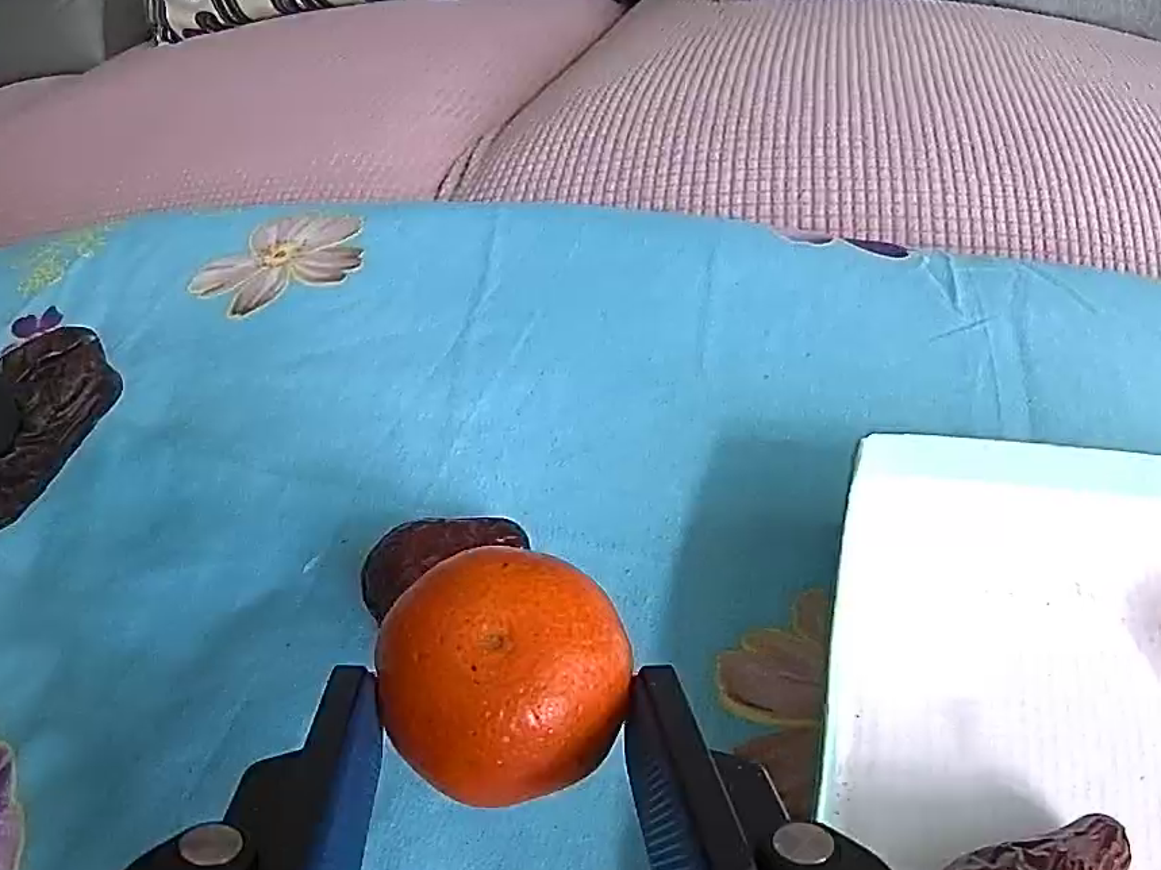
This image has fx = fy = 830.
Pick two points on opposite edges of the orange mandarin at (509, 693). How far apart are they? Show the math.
Physical size ≈ 3.6 cm
Edges: (462, 551), (544, 796)
Apparent size = √((544 - 462)² + (796 - 551)²) = 258 px
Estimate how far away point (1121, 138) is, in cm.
32.8
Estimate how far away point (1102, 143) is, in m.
0.327
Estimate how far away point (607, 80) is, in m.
0.481
